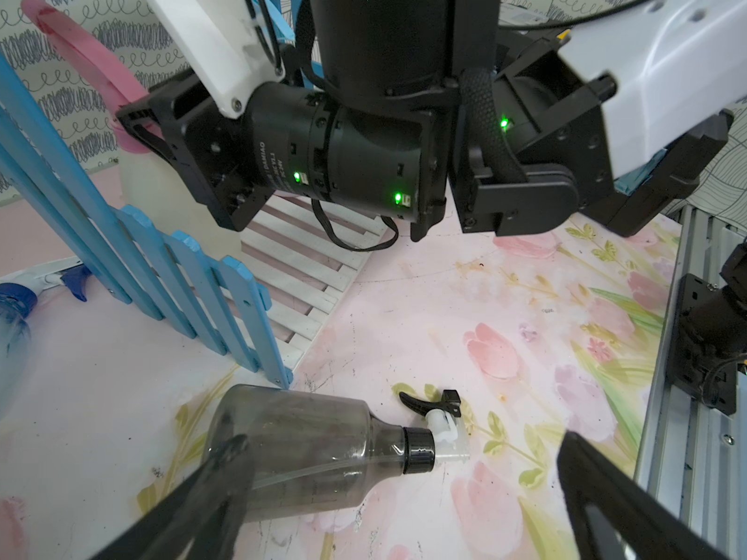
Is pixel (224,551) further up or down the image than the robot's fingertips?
Down.

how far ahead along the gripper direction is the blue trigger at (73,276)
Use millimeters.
Roughly 211 mm.

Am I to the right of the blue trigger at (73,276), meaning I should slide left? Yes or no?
yes

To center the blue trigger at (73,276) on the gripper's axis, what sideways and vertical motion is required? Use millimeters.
Left by 325 mm / down by 55 mm.

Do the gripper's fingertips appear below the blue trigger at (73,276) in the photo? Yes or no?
Yes.

